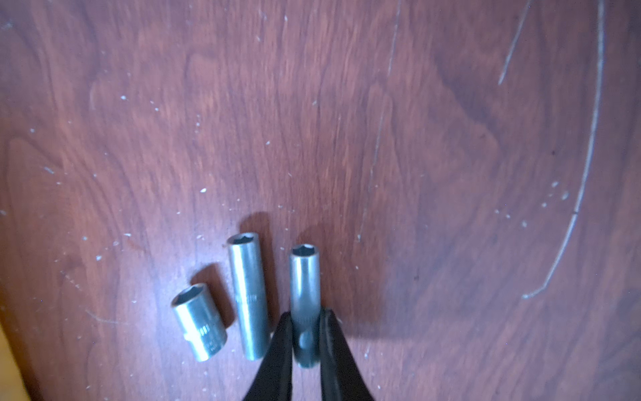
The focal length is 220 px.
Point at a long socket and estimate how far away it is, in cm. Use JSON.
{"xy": [243, 244], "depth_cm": 7.9}
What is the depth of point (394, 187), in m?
0.08
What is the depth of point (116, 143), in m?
0.08
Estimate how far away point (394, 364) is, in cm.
9.9
